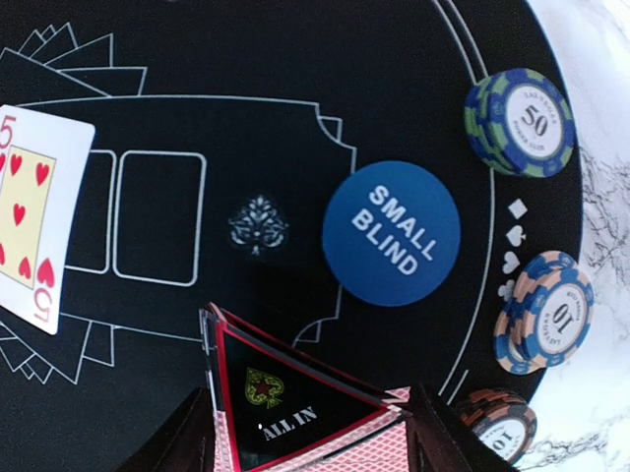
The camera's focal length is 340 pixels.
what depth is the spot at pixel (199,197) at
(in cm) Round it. Looks like 11 centimeters.
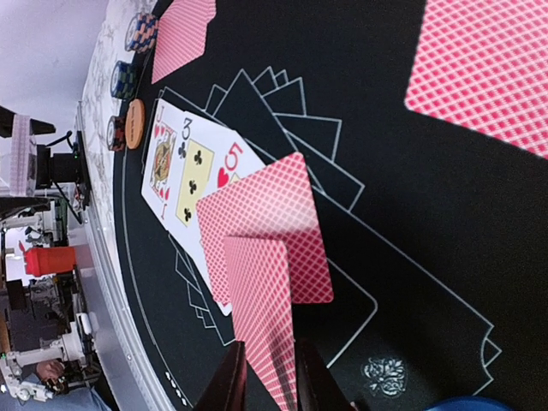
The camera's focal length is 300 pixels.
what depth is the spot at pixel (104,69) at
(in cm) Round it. Looks like 41 centimeters.
